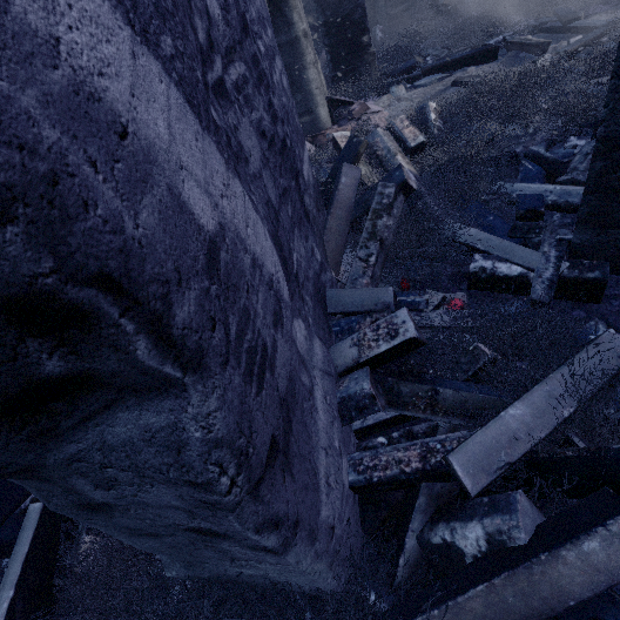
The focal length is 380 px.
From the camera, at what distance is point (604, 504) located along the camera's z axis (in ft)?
4.63

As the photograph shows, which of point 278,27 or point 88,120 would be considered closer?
point 88,120

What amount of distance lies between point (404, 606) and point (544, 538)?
0.64m

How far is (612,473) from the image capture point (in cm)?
156

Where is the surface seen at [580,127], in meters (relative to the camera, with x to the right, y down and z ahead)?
(2.79, -1.89, 3.89)

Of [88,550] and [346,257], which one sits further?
[346,257]

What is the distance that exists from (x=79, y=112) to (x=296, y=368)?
1337mm

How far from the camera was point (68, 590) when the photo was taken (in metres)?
2.05

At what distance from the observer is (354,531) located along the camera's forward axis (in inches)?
71.4

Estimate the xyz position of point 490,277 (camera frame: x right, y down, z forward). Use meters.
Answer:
(1.41, -0.25, 2.95)

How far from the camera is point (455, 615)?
144 centimetres

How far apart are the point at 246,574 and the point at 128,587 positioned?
718 mm

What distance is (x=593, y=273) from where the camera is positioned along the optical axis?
2.61 m

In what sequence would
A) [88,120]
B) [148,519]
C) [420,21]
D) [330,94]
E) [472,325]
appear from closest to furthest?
[88,120]
[148,519]
[472,325]
[330,94]
[420,21]

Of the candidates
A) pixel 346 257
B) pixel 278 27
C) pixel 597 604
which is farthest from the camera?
pixel 278 27

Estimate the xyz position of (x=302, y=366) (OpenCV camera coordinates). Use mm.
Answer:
(-39, 280, 1860)

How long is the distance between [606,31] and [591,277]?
5.30 metres

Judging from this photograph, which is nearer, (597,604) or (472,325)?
(597,604)

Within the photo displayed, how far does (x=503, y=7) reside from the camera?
738cm

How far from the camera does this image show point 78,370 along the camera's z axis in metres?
0.72

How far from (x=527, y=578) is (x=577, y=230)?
7.58 feet

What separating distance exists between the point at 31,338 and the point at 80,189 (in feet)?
0.89

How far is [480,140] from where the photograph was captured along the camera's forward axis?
13.2 ft
